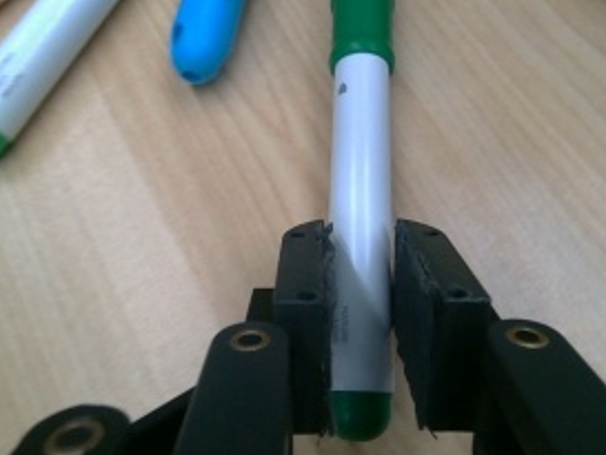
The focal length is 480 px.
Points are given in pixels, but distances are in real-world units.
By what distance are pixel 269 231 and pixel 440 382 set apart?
0.201ft

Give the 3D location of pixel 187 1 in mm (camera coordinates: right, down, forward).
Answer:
(-31, -60, 129)

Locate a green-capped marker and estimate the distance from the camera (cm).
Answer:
[360,183], 9.7 cm

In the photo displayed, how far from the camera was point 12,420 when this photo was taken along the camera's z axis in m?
0.110

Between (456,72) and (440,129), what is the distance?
0.78 inches

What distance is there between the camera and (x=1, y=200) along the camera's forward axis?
0.417 ft

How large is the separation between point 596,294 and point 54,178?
14.1 cm

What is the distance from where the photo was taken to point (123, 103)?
0.136 m

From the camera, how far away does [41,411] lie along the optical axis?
11.1 cm

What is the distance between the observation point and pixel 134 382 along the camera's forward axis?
0.367ft

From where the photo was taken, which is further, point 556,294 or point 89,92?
point 89,92

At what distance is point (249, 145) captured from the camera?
0.429 feet

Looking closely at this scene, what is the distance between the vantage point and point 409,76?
0.448 feet

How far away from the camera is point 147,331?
0.116 meters

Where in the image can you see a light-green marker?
(18, 69)

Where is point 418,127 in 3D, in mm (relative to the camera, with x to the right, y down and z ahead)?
(32, -27, 131)

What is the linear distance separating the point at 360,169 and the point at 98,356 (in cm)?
7.5

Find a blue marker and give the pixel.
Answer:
(214, 21)

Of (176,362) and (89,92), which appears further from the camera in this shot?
(89,92)
